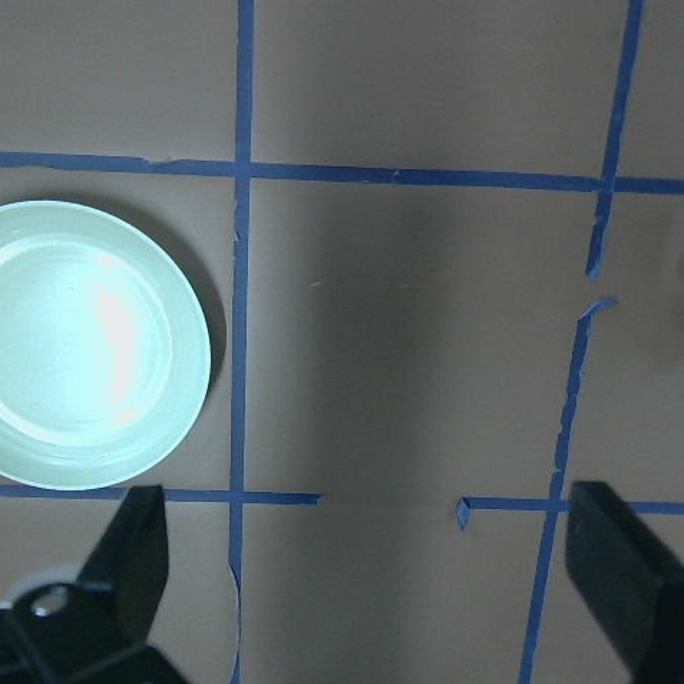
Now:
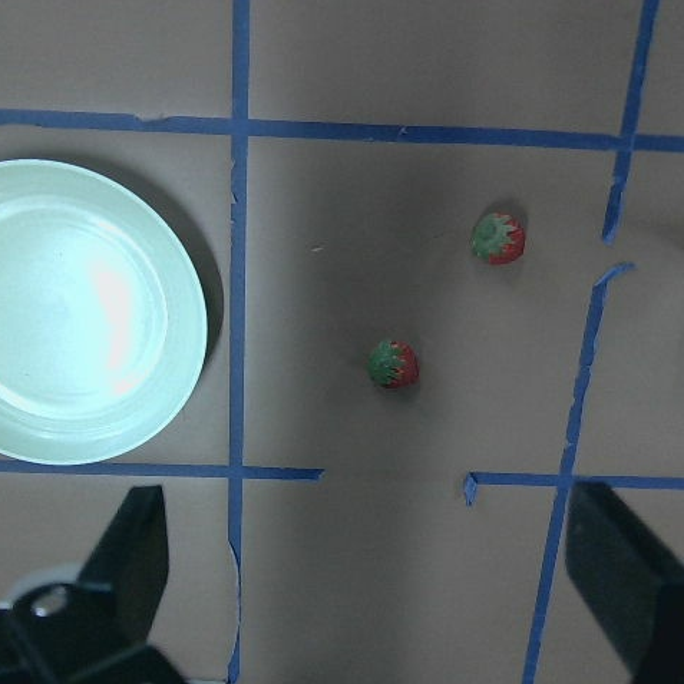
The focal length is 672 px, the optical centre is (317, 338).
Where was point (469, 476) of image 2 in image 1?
[462, 501]
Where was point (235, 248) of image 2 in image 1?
[238, 283]
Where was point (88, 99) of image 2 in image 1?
[99, 144]
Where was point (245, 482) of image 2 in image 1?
[246, 507]
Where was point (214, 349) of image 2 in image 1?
[216, 379]
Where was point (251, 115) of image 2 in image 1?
[254, 158]
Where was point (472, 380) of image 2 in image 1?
[464, 409]
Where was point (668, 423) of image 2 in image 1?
[652, 450]
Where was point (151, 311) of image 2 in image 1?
[157, 343]
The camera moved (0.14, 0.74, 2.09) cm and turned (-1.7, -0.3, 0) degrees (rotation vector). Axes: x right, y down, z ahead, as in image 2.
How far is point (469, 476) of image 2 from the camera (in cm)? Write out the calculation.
Match in image 1: (462, 501)
Lens distortion: small
With the camera's turn undone = (462, 501) rotated by (1.7, 0.3, 0) degrees = (465, 480)
Parallax in x = 465 - 469 = -4 px, too small to triangulate
Depth ≈ 48.5 cm
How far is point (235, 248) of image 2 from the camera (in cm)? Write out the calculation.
Match in image 1: (238, 283)
Lens distortion: small
With the camera's turn undone = (238, 283) rotated by (1.7, 0.3, 0) degrees = (241, 263)
Parallax in y = 263 - 248 = 15 px
Pixels from centre = 263 - 338 = -75 px
Depth = (focal length * move down - pixels from centre * move ahead) / parallax = (672 * 0.74 - (-75) * 2.09) / 15 = (497.28 - (-156.75)) / 15 = 654.03 / 15 = 43.6 cm
